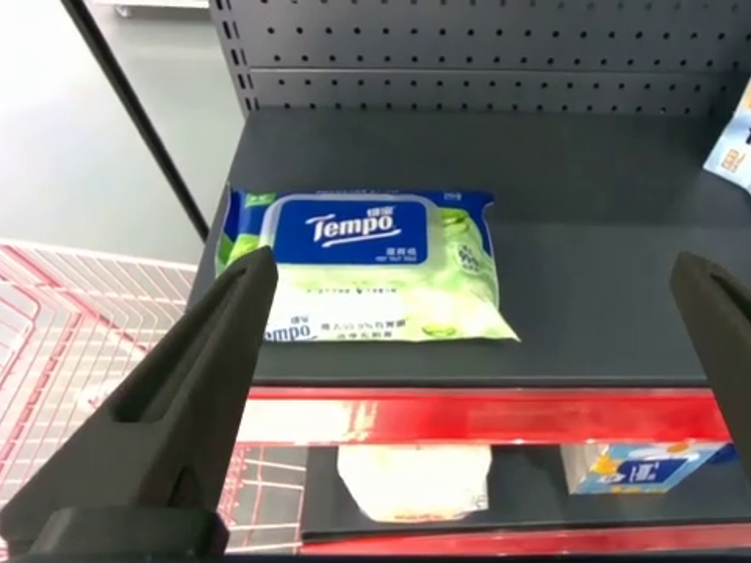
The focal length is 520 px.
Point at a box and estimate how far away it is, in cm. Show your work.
Location: (607, 468)
Endpoints: (565, 468), (697, 468)
Apparent size = 697 - 565 = 132 px
True size: about 14.9 cm
Depth = focal length * true size / apparent size = 520 * 14.9 / 132 = 58.7 cm
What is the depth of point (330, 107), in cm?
49.1
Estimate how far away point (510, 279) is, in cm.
37.5
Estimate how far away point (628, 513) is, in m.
0.658
